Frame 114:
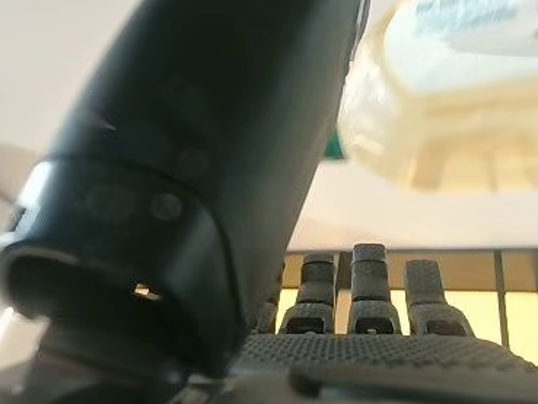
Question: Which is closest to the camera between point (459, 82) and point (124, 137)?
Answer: point (124, 137)

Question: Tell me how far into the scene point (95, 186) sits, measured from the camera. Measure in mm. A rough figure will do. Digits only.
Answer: 55

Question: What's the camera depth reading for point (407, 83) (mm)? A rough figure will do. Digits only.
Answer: 129

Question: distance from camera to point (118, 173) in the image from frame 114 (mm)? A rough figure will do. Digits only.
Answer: 55

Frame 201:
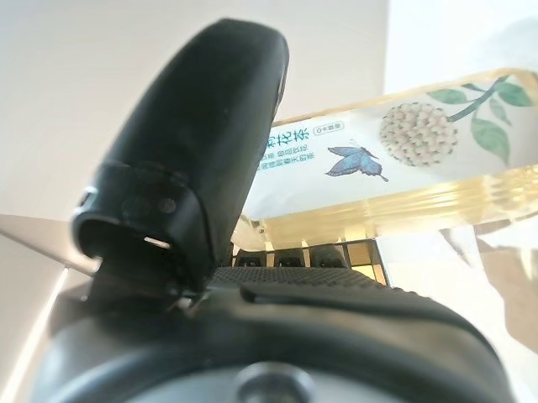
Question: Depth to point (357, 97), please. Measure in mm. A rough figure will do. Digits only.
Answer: 283

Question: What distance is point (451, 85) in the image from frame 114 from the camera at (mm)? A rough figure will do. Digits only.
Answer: 123

